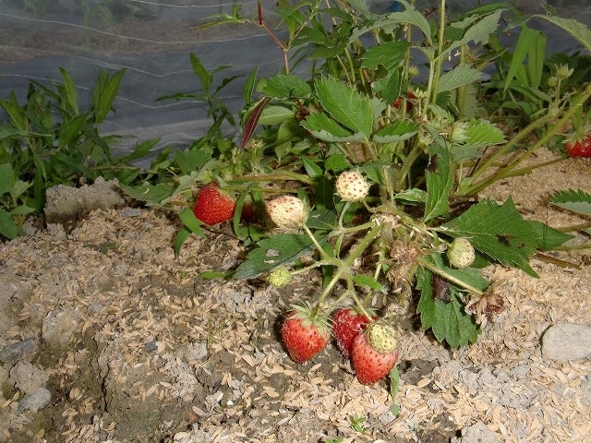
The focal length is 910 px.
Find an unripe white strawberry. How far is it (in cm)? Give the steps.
Location: (287, 211)
Edge pixels: (266, 206), (307, 216)
Span in the image = sqrt((307 - 266)^2 + (216 - 206)^2) = 42 px
Real span: about 2.5 cm
Distance from the camera = focal length * real span / span in the image = 910 * 2.5 / 42 = 54.2 cm
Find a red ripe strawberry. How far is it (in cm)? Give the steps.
Location: (374, 353)
Edge pixels: (365, 384), (382, 323)
Span in the image = sqrt((382 - 365)^2 + (384 - 323)^2) = 63 px
Real span: about 3.8 cm
Distance from the camera = focal length * real span / span in the image = 910 * 3.8 / 63 = 54.9 cm
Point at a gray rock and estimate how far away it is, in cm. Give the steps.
Location: (80, 200)
Edge pixels: (45, 209), (118, 191)
Span in the image = sqrt((118 - 45)^2 + (209 - 191)^2) = 75 px
Real span: about 6.8 cm
Distance from the camera = focal length * real span / span in the image = 910 * 6.8 / 75 = 82.5 cm
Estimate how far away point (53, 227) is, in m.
0.802
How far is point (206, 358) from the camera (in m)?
0.641
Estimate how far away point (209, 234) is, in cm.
75.8
